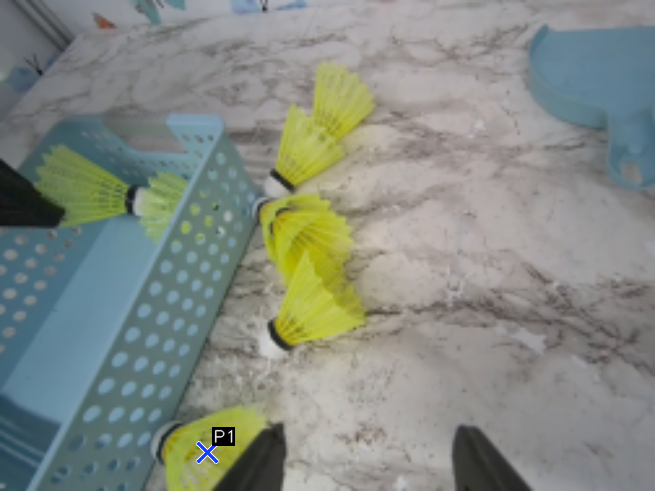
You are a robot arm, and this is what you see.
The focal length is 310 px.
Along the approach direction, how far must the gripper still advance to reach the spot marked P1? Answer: Approx. 2.4 in.
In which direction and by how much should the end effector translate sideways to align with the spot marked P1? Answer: 3.7 in left.
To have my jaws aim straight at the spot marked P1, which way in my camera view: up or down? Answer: Down.
